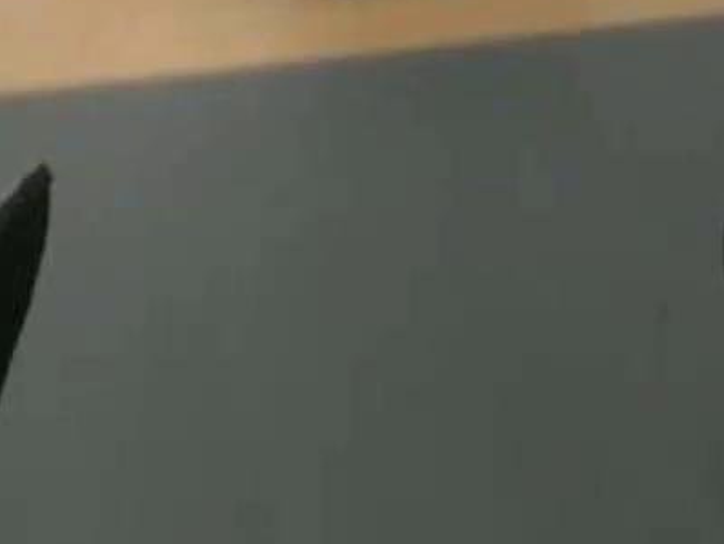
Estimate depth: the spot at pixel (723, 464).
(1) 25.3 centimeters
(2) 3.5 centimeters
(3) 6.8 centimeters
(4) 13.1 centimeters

1

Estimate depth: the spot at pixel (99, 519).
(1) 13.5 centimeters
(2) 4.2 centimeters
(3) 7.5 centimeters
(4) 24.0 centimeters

4

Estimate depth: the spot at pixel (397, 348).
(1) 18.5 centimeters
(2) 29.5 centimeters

2

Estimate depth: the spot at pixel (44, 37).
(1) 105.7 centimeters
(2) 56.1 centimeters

2

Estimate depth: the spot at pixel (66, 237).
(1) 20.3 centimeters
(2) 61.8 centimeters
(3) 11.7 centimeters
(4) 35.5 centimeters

4

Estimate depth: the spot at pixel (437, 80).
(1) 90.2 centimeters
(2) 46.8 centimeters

2

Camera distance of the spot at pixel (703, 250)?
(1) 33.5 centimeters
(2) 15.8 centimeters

1

